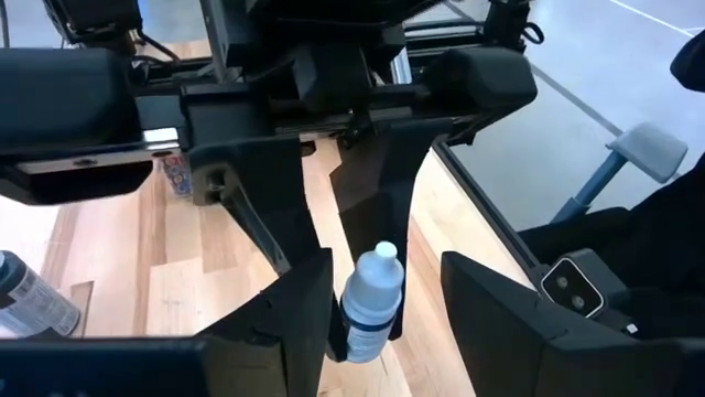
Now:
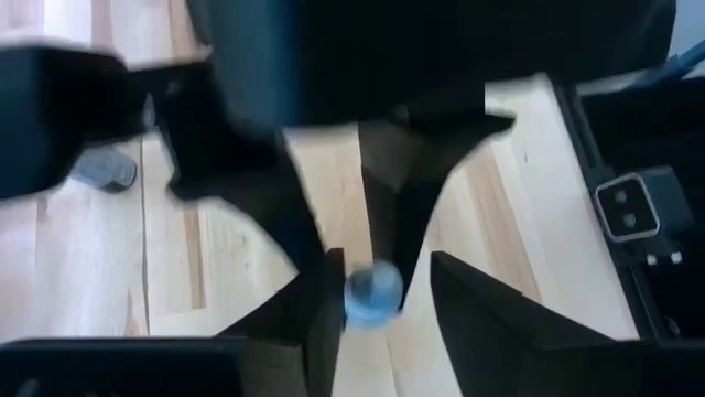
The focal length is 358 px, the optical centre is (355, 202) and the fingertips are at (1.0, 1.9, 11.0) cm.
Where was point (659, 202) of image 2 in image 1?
[593, 277]
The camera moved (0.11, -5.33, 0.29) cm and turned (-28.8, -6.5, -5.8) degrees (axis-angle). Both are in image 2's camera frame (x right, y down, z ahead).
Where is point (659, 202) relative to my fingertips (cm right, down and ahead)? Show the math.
Match in image 1: (593, 277)
Lens distortion: small
Corrected for the turn = (593, 277) rotated by (28.8, 6.5, 5.8) degrees = (658, 120)
Shift in y = 120 - 202 = -82 px
Pixels from centre = 120 - 202 = -82 px
Depth = (focal length * move down - pixels from centre * move ahead) / shift = (358 * (-5.33) - (-82) * 0.29) / (-82) = (-1908.14 - (-23.78)) / (-82) = -1884.36 / (-82) = 23.0 cm
Right of the camera ~ 19.8 cm
Down from the camera ~ 0.0 cm
From the fingertips = (right, down, depth) - fingertips = (19.8, 0.0, 23.0) - (1.0, 1.9, 11.0) = (18.8, -1.9, 12.0) cm
Would the fingertips close on that exact spot? no
